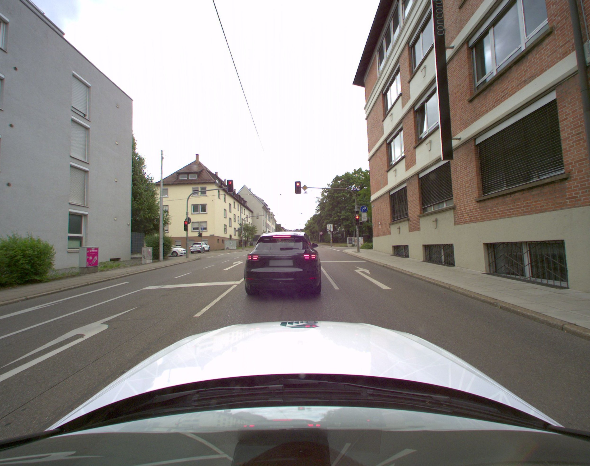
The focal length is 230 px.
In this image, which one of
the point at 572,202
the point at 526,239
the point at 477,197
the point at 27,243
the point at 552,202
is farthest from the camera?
the point at 27,243

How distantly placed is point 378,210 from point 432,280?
1179 cm

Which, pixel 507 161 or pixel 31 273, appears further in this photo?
pixel 31 273

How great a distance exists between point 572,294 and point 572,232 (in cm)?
146

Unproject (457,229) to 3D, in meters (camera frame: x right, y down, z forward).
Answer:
(6.53, -0.13, 9.23)

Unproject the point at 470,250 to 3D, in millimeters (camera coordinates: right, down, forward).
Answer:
(6542, 643, 8550)

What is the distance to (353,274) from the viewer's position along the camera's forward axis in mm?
8973

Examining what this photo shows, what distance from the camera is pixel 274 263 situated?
543 centimetres

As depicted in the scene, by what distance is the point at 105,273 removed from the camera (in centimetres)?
1147

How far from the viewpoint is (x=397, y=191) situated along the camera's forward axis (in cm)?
1638

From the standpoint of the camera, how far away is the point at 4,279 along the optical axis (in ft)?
26.3

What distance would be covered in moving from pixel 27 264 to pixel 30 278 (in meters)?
0.59

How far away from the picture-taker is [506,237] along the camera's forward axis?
23.2ft

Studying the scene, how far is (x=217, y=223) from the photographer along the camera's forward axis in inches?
1533

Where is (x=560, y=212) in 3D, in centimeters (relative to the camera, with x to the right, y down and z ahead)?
(650, -50, 560)

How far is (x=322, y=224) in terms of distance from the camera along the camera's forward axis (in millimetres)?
51979

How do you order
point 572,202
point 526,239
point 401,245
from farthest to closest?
1. point 401,245
2. point 526,239
3. point 572,202

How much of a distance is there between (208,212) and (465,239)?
35750 millimetres

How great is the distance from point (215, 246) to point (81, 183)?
79.5ft

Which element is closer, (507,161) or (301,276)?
(301,276)

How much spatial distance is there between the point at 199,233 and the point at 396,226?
1247 inches

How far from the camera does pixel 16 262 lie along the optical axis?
843 cm

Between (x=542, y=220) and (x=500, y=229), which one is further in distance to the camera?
(x=500, y=229)
